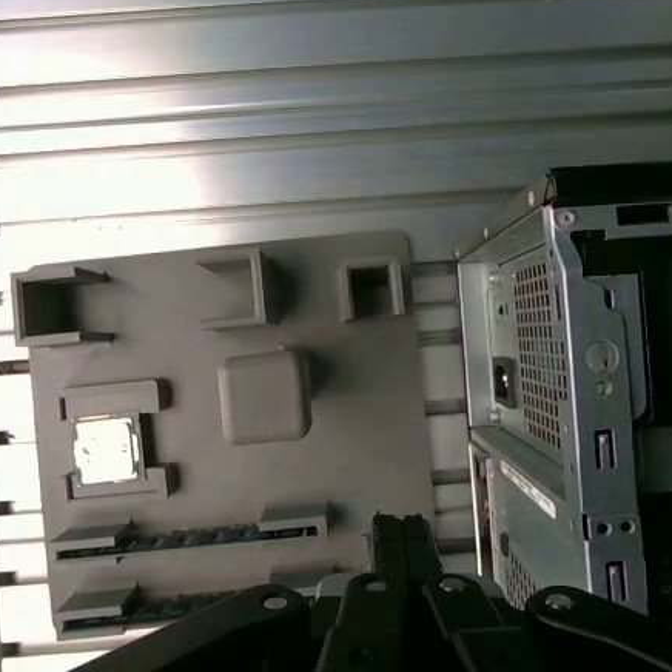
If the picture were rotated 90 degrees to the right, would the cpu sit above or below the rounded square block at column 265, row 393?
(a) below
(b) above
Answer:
b
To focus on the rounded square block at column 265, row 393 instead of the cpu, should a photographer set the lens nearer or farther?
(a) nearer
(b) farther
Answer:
a
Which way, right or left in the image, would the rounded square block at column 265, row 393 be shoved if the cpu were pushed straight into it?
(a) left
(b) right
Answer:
b
